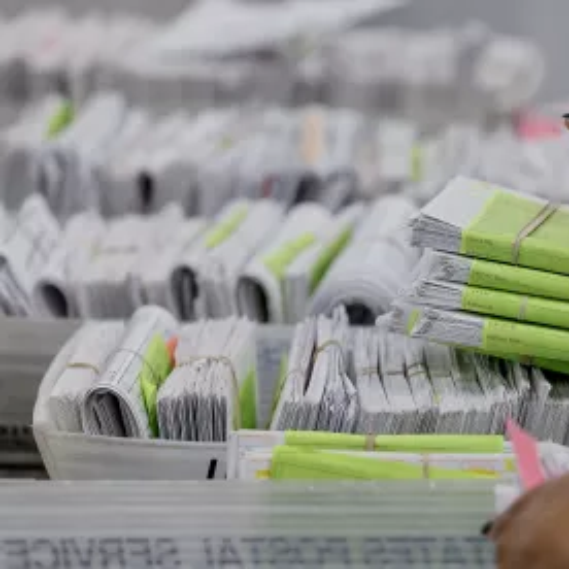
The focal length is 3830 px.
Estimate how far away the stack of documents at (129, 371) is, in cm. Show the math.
Edges: (144, 306), (118, 436)
Physical span ≈ 9.4 cm
Span in the image = √((144 − 118)² + (436 − 306)²) = 133 px
Distance = focal length × physical span ÷ span in the image = 3830 × 9.4 ÷ 133 = 270.7 cm
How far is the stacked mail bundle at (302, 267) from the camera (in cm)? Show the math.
Edges: (237, 311), (362, 203)
Physical span ≈ 12.8 cm
Span in the image = √((362 − 237)² + (311 − 203)²) = 165 px
Distance = focal length × physical span ÷ span in the image = 3830 × 12.8 ÷ 165 = 297.1 cm
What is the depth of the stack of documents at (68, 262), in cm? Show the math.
Edges: (81, 212), (59, 318)
Physical span ≈ 8.4 cm
Span in the image = √((81 − 59)² + (318 − 212)²) = 108 px
Distance = focal length × physical span ÷ span in the image = 3830 × 8.4 ÷ 108 = 297.9 cm
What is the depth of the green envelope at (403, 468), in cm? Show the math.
Edges: (269, 465), (506, 469)
Physical span ≈ 16.2 cm
Span in the image = √((506 − 269)² + (469 − 465)²) = 237 px
Distance = focal length × physical span ÷ span in the image = 3830 × 16.2 ÷ 237 = 261.8 cm
